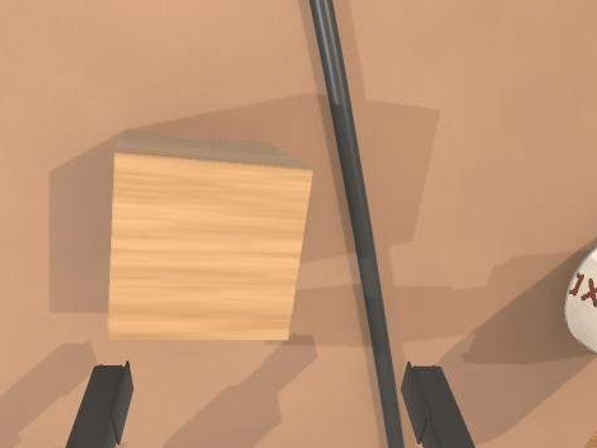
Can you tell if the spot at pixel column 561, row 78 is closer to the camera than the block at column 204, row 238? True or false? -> false
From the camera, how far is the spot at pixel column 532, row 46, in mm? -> The camera is 168 millimeters from the spot at pixel column 532, row 46.
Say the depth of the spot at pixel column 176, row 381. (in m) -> Looks like 0.167 meters.
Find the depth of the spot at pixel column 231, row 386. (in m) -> Somewhere near 0.174 meters.
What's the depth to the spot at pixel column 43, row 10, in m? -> It's about 0.123 meters away.
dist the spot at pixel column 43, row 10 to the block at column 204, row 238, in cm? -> approx 7.8 centimeters
